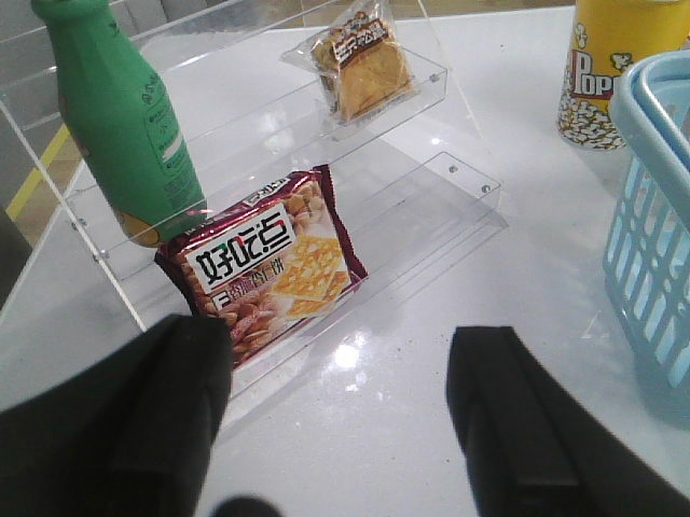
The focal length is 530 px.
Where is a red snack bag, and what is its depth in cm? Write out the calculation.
Location: (266, 266)
Edges: (192, 310), (341, 222)
Apparent size = √((341 − 192)² + (310 − 222)²) = 173 px
True size ≈ 13.6 cm
Distance from the camera = focal length × true size ÷ apparent size = 530 × 13.6 ÷ 173 = 41.7 cm
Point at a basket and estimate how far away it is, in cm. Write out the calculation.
Location: (648, 248)
Edges: (646, 58), (646, 361)
Apparent size = 361 − 58 = 303 px
True size ≈ 21.9 cm
Distance from the camera = focal length × true size ÷ apparent size = 530 × 21.9 ÷ 303 = 38.3 cm
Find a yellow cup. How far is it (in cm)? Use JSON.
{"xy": [617, 32], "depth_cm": 49.0}
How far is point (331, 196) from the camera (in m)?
0.421
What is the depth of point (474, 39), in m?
0.784
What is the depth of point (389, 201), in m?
0.560
